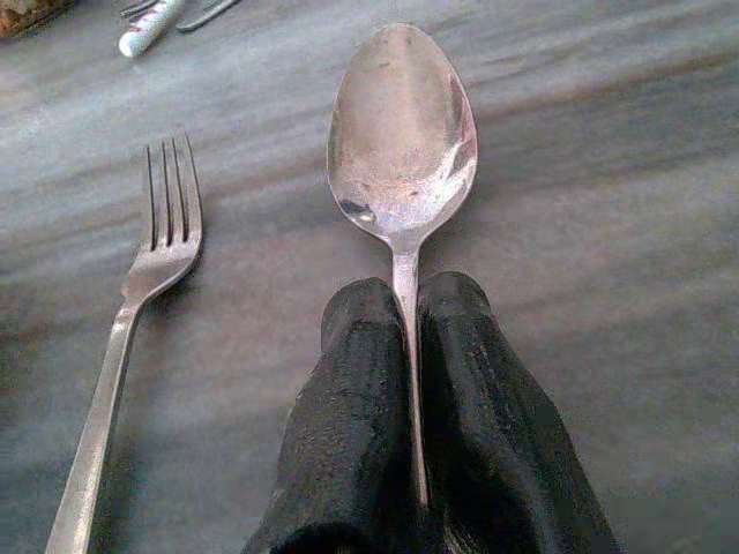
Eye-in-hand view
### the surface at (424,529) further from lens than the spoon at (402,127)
no

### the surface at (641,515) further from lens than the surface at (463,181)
no

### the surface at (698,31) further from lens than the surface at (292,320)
yes

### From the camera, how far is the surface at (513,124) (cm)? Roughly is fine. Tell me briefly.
Its depth is about 13 centimeters.

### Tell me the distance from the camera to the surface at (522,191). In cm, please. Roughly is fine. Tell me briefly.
Looks like 11 centimeters.

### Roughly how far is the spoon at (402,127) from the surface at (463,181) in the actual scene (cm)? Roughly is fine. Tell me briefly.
Just about 2 centimeters.

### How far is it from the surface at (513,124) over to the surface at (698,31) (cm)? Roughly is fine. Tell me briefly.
Roughly 6 centimeters.

